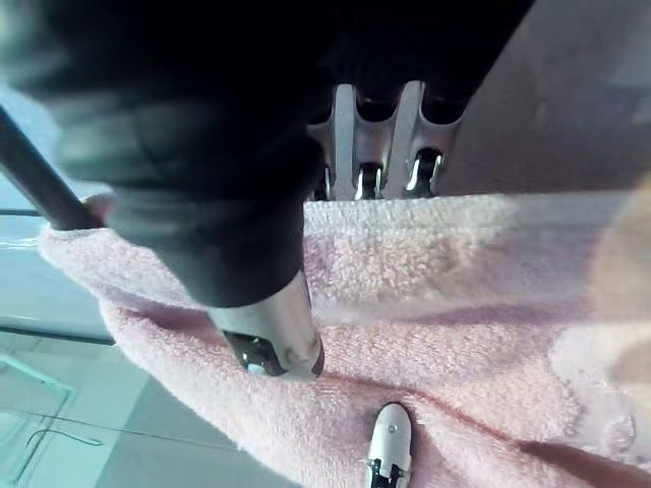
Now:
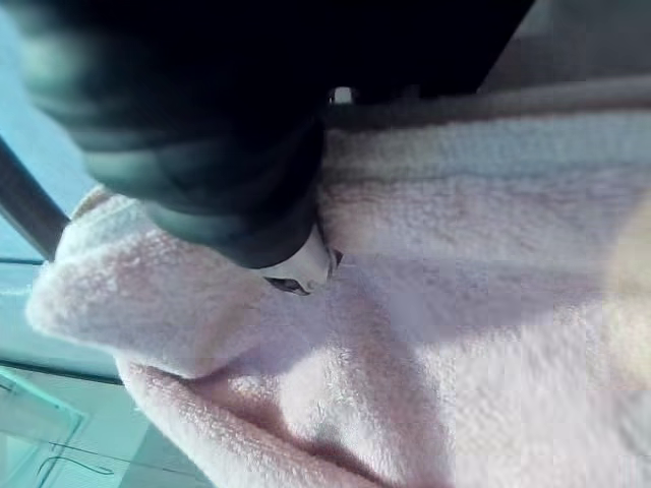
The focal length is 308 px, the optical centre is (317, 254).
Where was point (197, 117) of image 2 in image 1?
on the gripper
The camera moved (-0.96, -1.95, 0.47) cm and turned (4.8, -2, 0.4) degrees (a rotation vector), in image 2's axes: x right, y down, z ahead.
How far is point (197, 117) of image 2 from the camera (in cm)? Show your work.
In image 1: it moves with the camera, so can't triangulate
Estimated depth ≈ 4.8 cm
